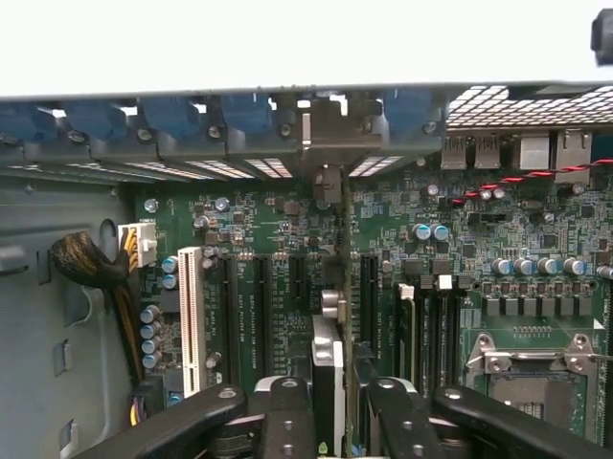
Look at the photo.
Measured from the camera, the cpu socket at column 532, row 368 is 218 millimetres away.
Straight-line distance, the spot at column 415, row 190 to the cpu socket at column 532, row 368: 125 millimetres.
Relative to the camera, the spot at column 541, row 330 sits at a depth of 218 millimetres.
